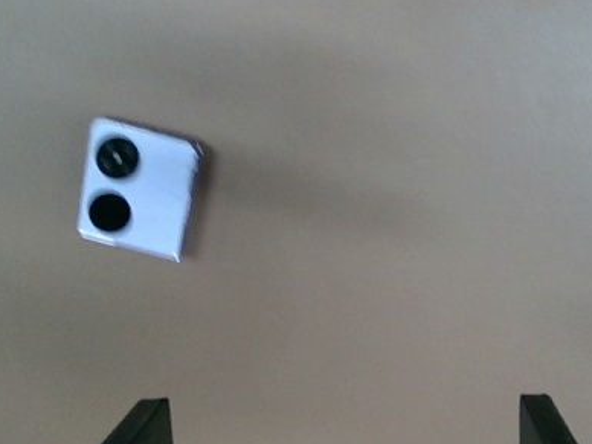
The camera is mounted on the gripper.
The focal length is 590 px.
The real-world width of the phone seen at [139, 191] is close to 77 mm.
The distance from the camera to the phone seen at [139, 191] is 399 mm.
